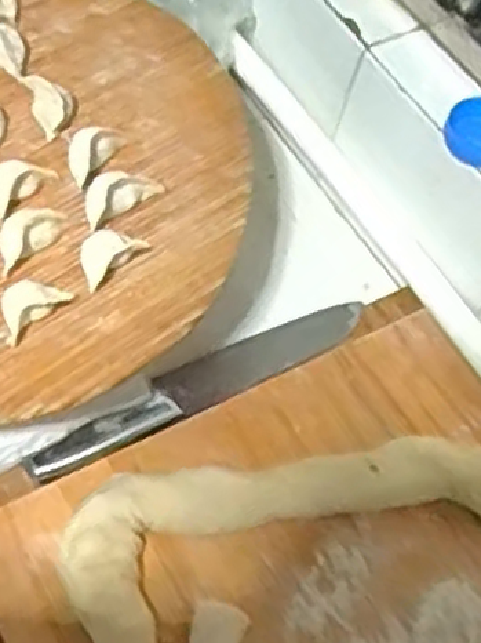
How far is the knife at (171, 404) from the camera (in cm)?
70.7
